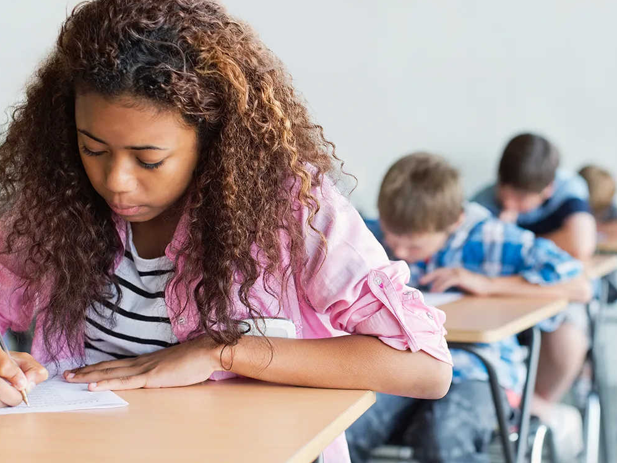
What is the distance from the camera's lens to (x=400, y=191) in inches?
84.9

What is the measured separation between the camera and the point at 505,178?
322 centimetres

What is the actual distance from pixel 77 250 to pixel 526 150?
2.29 m

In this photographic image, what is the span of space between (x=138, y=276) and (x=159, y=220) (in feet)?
0.28

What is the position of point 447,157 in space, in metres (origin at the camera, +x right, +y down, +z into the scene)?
(0.69, -0.37, 4.35)

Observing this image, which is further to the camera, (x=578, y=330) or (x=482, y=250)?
(x=578, y=330)

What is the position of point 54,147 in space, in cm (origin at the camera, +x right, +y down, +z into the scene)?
(-35, -12, 122)

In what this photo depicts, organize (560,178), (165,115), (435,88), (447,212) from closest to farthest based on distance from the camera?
(165,115), (447,212), (560,178), (435,88)

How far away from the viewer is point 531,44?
4287mm

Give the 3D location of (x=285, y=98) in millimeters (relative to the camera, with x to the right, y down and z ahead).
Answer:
(-31, -181, 1192)

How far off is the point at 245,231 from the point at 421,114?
3.39m

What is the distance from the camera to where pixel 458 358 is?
6.50ft

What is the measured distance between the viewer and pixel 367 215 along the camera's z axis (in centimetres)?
437

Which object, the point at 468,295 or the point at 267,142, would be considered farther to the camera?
the point at 468,295

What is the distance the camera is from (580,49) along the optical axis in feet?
13.9

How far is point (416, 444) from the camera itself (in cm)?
186

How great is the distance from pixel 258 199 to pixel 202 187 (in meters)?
0.07

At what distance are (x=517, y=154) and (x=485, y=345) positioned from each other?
1.31m

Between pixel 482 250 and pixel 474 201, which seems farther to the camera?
pixel 474 201

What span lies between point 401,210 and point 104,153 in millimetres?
1164

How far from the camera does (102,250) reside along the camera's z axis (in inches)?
48.0

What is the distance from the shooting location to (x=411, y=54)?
4.38 m

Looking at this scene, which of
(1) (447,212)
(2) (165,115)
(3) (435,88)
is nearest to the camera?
(2) (165,115)
